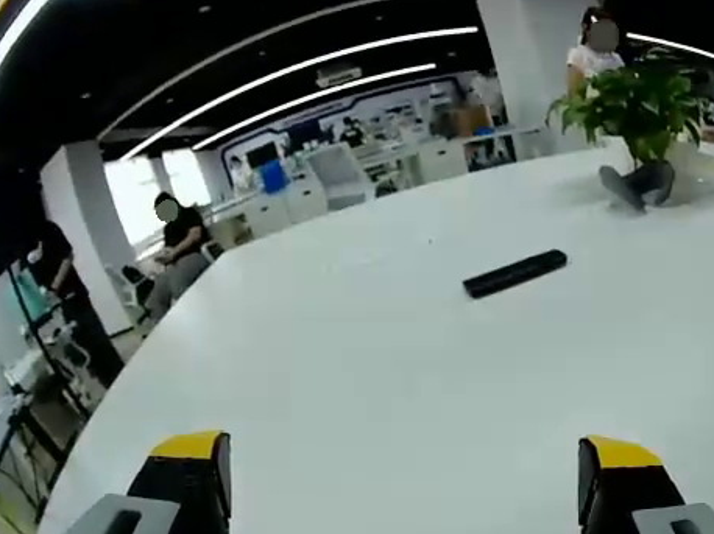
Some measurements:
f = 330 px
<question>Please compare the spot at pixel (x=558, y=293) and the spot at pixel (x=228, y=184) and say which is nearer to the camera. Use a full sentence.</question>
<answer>From the camera's viewpoint, the closer of the spot at pixel (x=558, y=293) and the spot at pixel (x=228, y=184) is the spot at pixel (x=558, y=293).</answer>
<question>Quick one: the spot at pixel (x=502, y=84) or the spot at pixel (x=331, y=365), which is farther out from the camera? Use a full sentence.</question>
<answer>Looking at the spot at pixel (x=331, y=365) and the spot at pixel (x=502, y=84), the one further back is the spot at pixel (x=502, y=84).</answer>
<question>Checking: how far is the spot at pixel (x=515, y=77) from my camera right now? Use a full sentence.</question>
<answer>Relative to the camera, the spot at pixel (x=515, y=77) sits at a depth of 2.68 m.</answer>
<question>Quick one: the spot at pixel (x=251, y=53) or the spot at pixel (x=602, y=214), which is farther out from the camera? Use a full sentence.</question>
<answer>Between the spot at pixel (x=602, y=214) and the spot at pixel (x=251, y=53), the greater distance from the camera belongs to the spot at pixel (x=251, y=53).</answer>
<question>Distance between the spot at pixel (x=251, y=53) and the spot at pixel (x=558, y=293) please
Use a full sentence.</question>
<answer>The spot at pixel (x=251, y=53) and the spot at pixel (x=558, y=293) sit about 4.62 m from each other.</answer>
